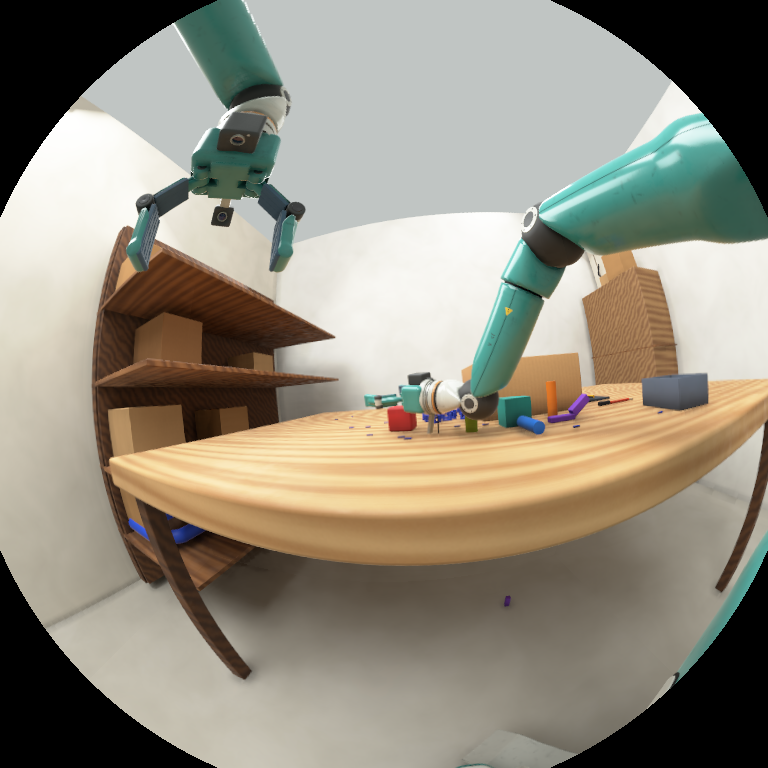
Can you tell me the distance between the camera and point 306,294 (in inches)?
86.47

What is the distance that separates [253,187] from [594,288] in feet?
9.052

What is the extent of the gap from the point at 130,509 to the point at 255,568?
66.9 cm

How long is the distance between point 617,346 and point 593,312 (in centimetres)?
41.4

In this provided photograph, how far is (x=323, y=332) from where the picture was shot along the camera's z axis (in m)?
1.632

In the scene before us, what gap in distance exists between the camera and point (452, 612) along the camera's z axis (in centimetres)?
62.6

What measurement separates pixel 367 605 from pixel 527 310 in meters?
1.082

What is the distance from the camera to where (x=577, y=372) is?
49.8cm

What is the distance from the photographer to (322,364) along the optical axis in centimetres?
215.2

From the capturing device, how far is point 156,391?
0.846 metres

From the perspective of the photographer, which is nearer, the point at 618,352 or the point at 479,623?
the point at 479,623

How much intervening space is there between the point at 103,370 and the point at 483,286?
252.1 cm

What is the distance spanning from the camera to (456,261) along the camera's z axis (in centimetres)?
195.9

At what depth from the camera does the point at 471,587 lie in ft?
2.444

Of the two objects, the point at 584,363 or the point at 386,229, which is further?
the point at 386,229

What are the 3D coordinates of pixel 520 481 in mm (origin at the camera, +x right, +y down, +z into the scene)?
(120, 86, 188)

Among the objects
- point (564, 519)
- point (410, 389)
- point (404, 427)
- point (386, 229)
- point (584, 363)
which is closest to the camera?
point (564, 519)

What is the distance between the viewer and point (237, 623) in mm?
520

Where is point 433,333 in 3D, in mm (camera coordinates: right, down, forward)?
(401, -409, 1990)

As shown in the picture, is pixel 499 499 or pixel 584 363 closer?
pixel 499 499

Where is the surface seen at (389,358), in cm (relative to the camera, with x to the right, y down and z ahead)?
(4.5, -20.8, 205.0)

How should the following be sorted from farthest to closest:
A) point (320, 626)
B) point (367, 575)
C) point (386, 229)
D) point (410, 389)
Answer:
point (386, 229)
point (367, 575)
point (320, 626)
point (410, 389)

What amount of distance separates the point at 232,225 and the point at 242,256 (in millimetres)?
298
